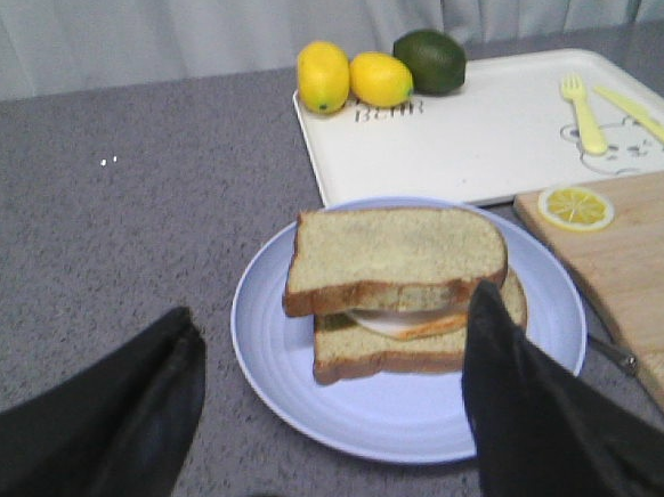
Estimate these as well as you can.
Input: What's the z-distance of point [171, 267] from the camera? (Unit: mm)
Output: About 449mm.
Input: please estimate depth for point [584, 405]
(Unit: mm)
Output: About 79mm.
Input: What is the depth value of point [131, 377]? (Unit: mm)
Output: About 84mm.
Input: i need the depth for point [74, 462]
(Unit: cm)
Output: About 7.0cm.
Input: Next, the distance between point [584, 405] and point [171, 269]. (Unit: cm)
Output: About 40.3cm.
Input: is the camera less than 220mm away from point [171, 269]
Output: No.
